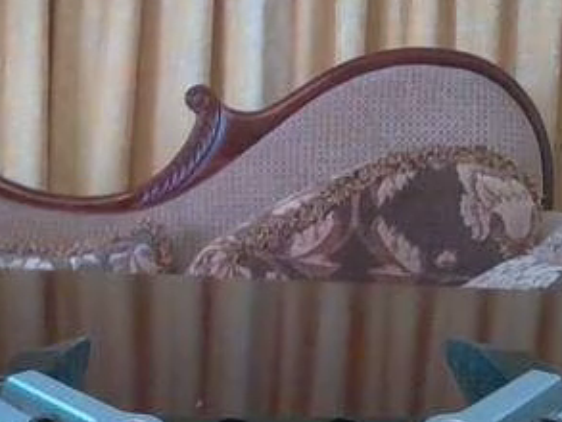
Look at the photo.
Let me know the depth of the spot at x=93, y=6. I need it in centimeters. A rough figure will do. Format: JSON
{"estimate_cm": 218}
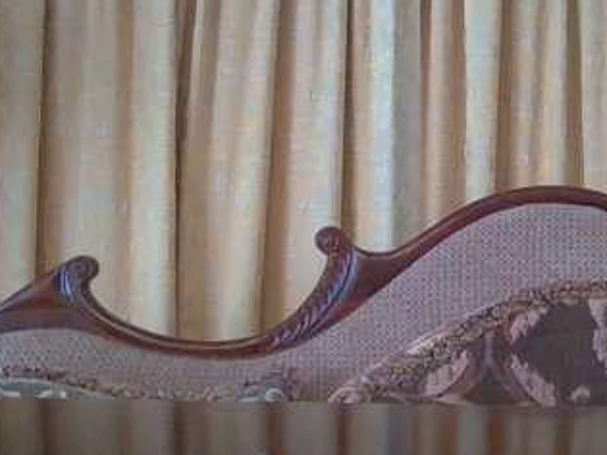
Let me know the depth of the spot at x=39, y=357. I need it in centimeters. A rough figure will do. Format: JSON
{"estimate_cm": 167}
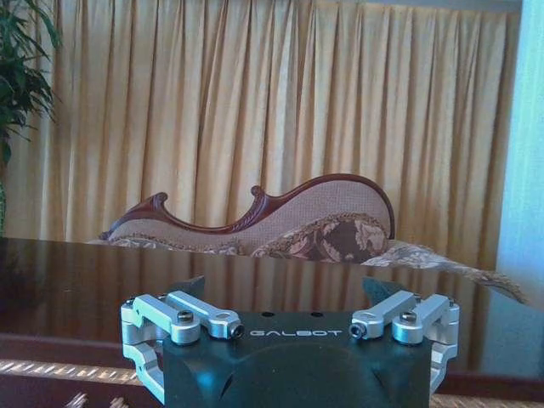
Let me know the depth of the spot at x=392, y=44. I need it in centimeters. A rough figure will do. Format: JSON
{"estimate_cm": 243}
